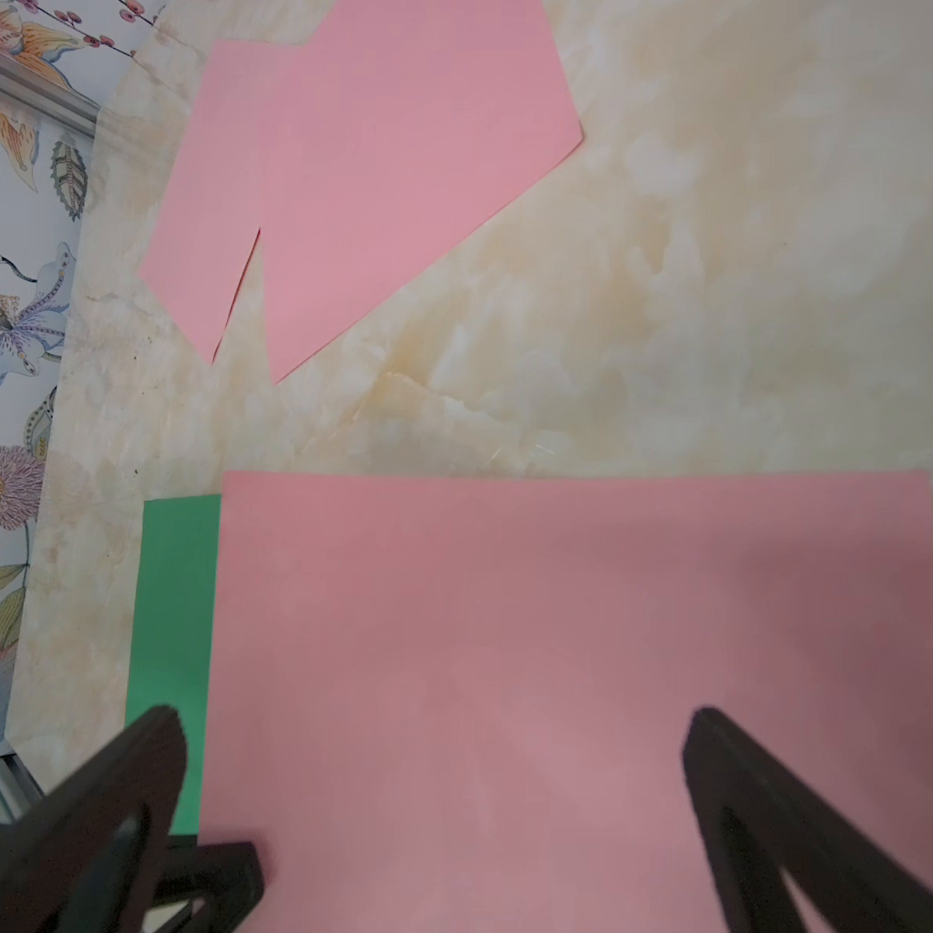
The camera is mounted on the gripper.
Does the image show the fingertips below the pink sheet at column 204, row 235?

yes

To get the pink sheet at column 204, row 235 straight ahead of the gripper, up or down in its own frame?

up

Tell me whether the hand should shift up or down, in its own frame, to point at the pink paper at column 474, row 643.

down

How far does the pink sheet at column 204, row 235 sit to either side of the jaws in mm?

left: 168 mm

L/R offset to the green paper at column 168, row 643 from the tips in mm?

left: 162 mm

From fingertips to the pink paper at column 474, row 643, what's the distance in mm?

75 mm

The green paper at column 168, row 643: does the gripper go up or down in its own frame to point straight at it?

down

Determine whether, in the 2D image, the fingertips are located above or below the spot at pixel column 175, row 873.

above

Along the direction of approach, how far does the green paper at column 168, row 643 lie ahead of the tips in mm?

169 mm

